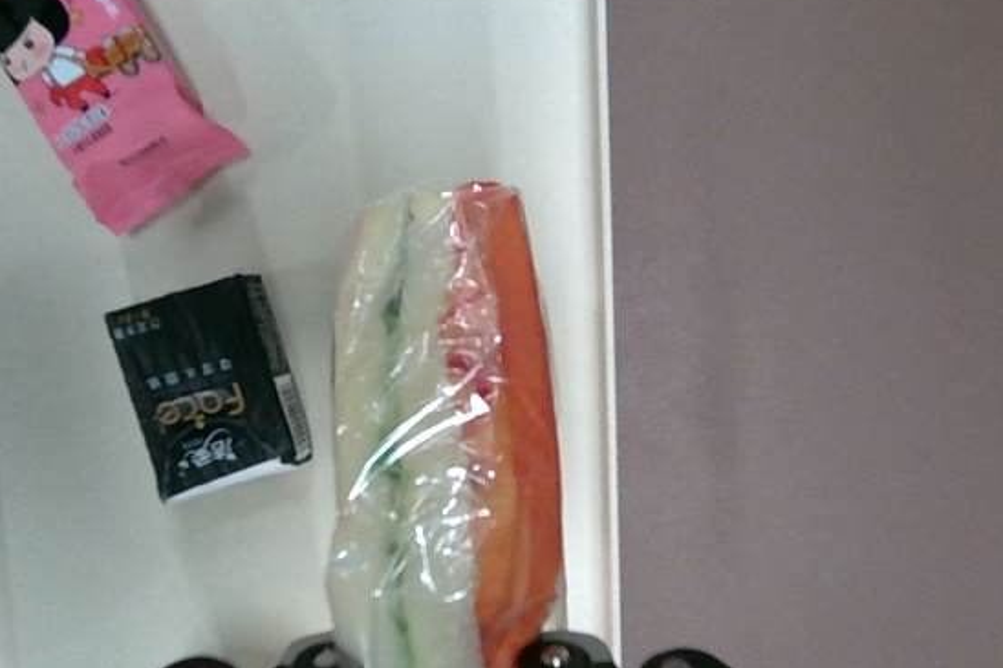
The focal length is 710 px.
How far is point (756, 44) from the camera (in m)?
0.26
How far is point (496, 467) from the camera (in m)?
0.12
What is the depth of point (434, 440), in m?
0.12
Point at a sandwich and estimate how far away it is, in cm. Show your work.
Position in the image: (442, 482)
Edge pixels: (337, 486), (559, 486)
Size in the image = 559 - 337 = 222 px
Physical size: about 4.0 cm
Distance = focal length * physical size / size in the image = 710 * 4.0 / 222 = 12.8 cm
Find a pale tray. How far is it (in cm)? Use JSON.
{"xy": [19, 520], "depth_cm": 28.3}
